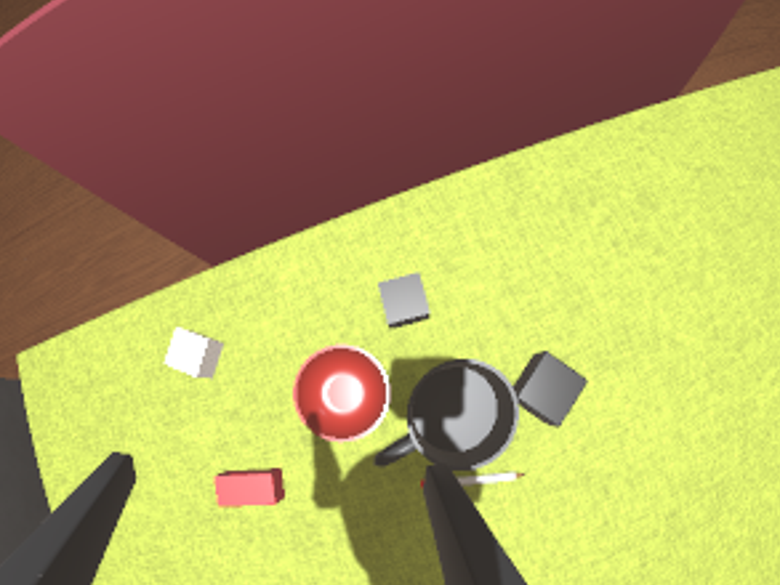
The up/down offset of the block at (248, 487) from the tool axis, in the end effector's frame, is 19.0 cm down.
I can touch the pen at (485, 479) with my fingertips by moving 15.0 cm to the right, 17.7 cm down and 20.9 cm forward.
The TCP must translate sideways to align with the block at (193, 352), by 10.3 cm to the left.
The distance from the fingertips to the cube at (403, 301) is 28.1 cm.
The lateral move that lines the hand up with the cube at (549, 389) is 18.9 cm to the right.
